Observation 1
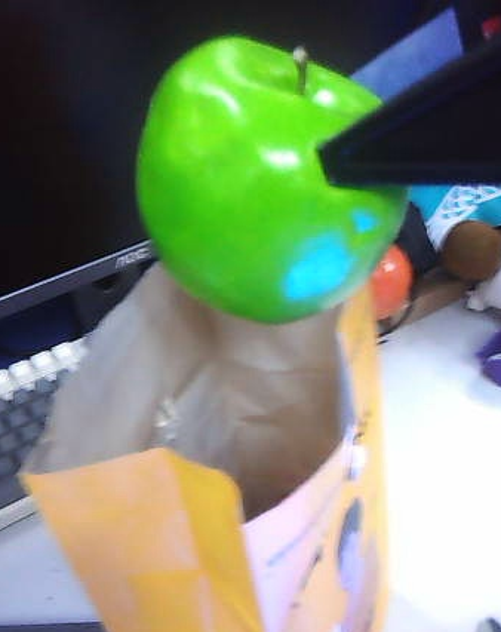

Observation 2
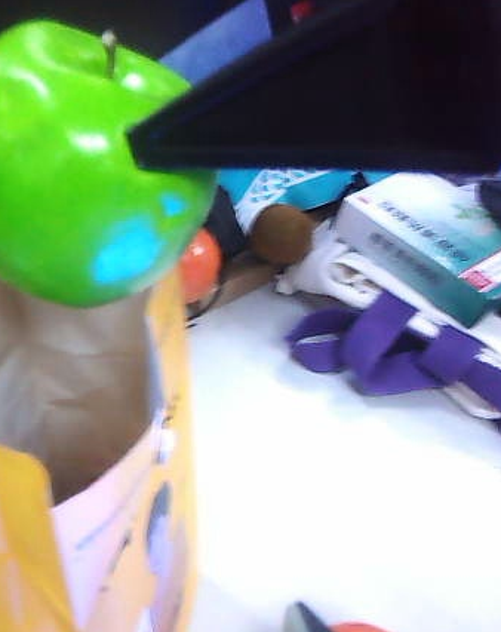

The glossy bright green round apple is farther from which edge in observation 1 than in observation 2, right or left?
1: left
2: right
1
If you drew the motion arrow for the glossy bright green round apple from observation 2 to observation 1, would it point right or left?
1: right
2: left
1
